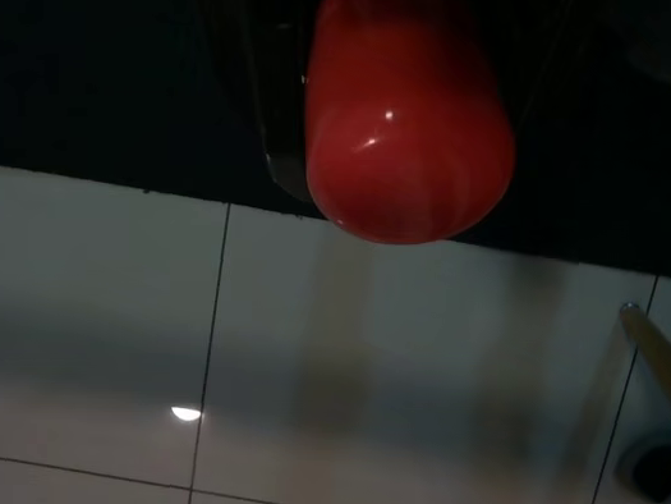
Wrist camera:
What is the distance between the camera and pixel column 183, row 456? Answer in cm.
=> 69.4 centimetres
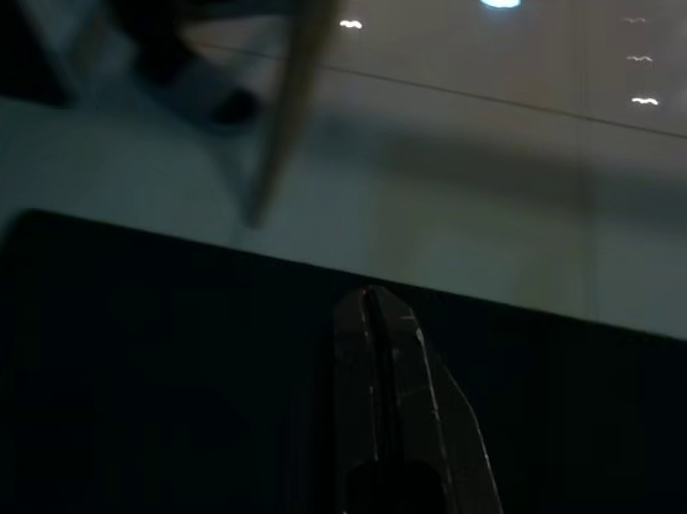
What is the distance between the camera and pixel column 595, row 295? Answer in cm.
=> 76.2 centimetres
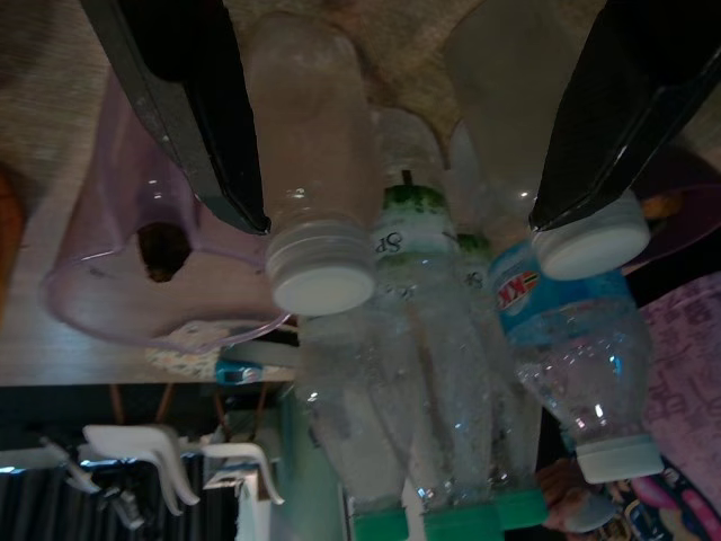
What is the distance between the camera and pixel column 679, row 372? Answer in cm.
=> 51.9 centimetres
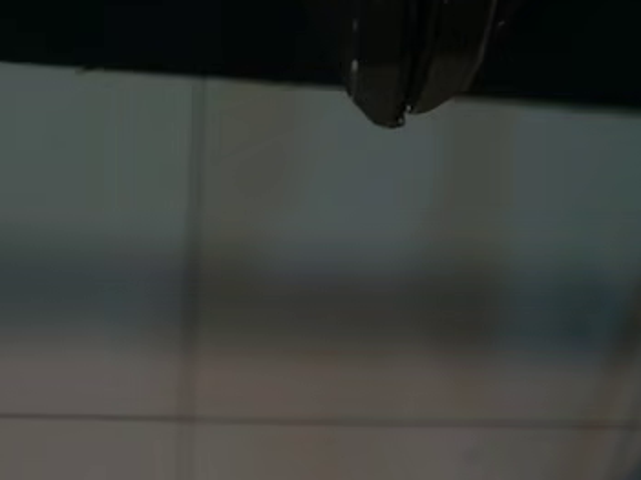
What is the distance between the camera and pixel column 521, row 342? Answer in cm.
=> 84.7 centimetres
